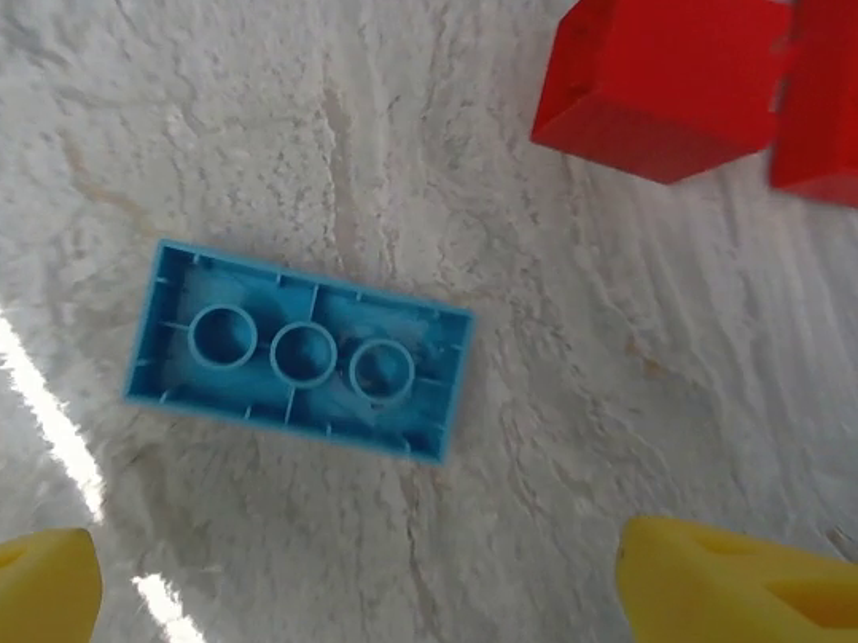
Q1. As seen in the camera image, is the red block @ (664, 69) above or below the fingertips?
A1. above

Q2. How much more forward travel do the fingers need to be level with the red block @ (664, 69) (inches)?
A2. roughly 2.5 in

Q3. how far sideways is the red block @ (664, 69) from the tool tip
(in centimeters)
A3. 6.2 cm to the right

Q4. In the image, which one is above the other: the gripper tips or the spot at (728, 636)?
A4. the gripper tips

